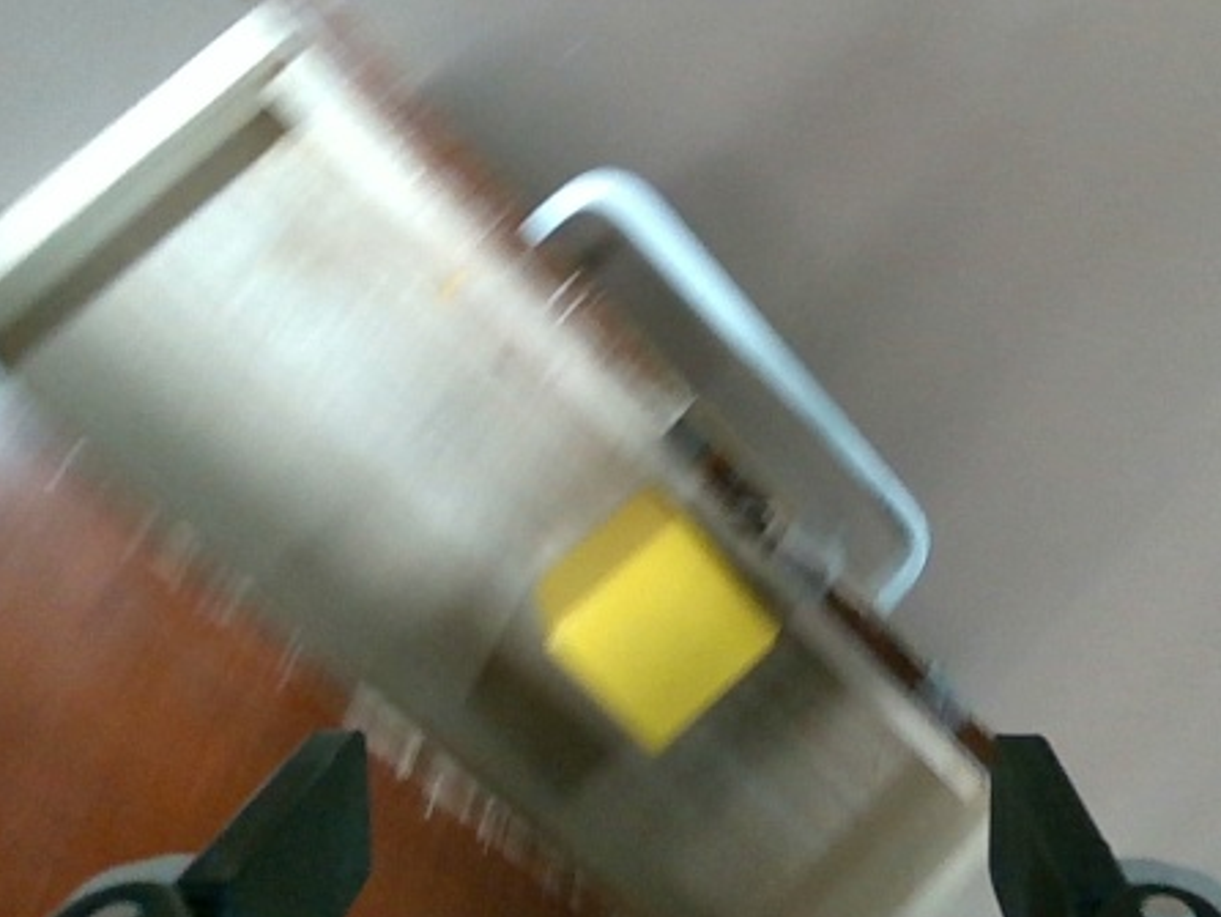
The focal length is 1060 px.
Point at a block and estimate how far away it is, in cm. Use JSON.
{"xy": [658, 625], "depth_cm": 29.7}
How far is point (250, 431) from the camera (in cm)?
29.5
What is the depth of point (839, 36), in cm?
47.0
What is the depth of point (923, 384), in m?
0.502
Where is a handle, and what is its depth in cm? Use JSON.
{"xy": [746, 357], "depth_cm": 47.5}
